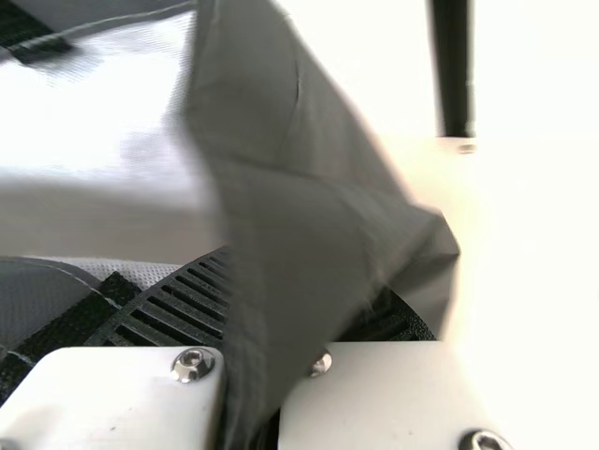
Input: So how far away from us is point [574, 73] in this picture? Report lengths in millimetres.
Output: 345 mm
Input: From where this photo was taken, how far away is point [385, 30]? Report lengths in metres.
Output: 0.378 m
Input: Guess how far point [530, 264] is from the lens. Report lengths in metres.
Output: 0.372 m
